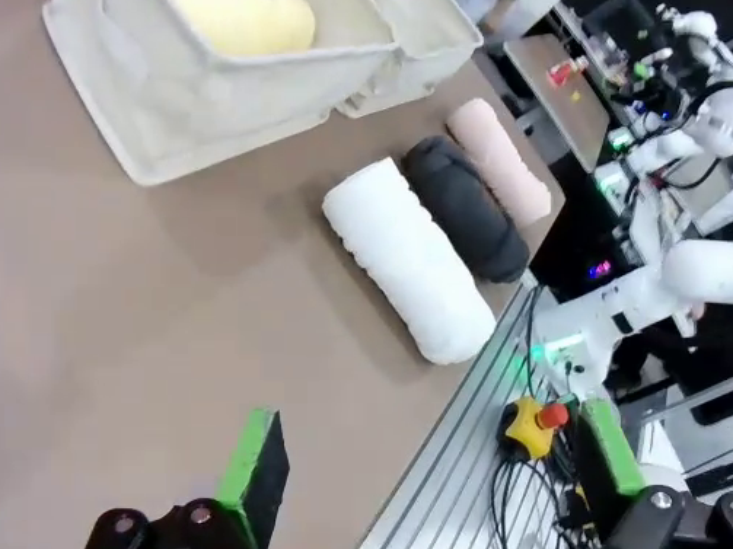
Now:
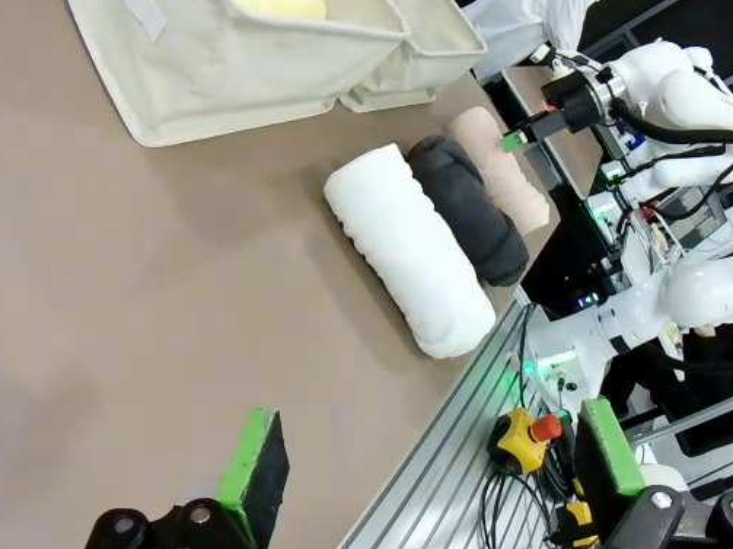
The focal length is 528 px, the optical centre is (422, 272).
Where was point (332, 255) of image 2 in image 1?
[333, 269]
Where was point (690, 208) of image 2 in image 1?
[697, 178]
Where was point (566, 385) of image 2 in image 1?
[573, 368]
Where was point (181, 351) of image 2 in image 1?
[193, 386]
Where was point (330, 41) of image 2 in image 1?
[316, 66]
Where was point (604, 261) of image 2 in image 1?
[613, 231]
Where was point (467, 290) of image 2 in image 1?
[466, 298]
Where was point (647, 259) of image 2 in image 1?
[657, 228]
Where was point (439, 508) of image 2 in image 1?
[450, 498]
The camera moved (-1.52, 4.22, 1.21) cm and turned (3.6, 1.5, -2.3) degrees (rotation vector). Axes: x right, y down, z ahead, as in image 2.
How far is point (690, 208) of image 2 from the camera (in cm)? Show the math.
In image 1: (697, 178)
Lens distortion: too large to triangulate
Estimated depth ≈ 276.1 cm
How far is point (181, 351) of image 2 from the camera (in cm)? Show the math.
In image 1: (193, 386)
Lens distortion: too large to triangulate
Estimated depth ≈ 31.8 cm
